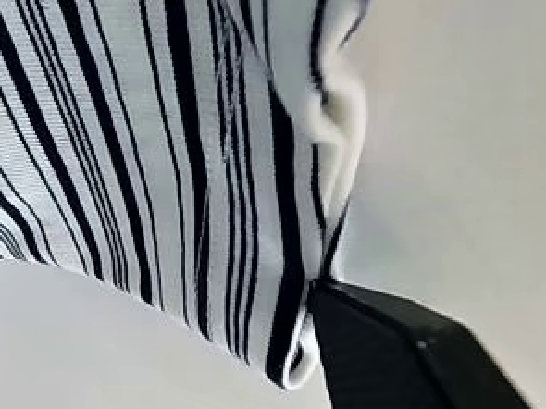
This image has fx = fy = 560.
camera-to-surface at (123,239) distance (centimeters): 12.6
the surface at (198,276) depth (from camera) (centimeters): 11.7
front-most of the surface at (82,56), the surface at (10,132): surface at (82,56)
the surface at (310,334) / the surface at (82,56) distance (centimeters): 6.7
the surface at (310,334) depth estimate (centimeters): 10.8
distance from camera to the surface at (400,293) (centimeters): 9.2
